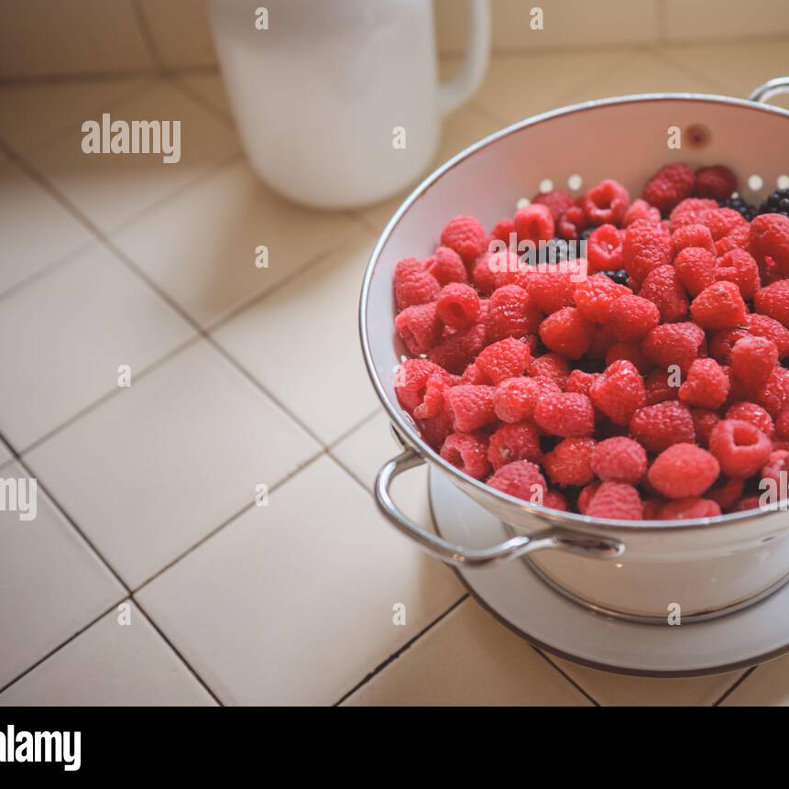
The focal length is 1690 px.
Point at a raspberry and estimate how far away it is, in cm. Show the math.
Position in the image: (684, 471)
Endpoints: (649, 476), (719, 465)
Size in pixels = √((719 - 649)² + (476 - 465)²) = 71 px
Real size ≈ 2.6 cm
Distance from the camera = focal length · real size / size in pixels = 1690 · 2.6 / 71 = 61.9 cm
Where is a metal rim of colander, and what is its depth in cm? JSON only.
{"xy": [653, 526], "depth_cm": 59.5}
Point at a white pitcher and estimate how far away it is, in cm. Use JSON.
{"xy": [336, 47], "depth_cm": 84.1}
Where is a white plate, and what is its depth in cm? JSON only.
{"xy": [705, 638], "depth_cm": 69.4}
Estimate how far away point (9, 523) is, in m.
0.79
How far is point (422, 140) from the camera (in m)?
0.92
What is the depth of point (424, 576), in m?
0.75
